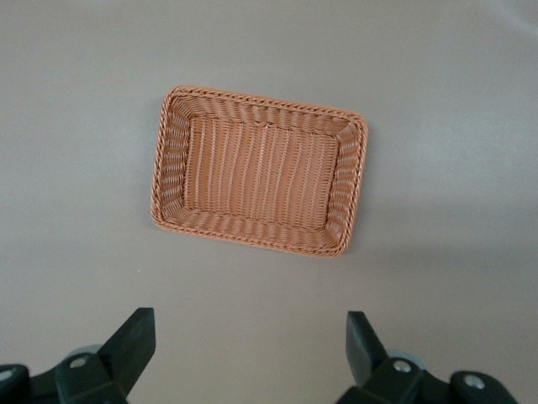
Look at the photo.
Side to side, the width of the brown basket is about 34.4 cm.
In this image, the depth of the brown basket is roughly 60.2 cm.
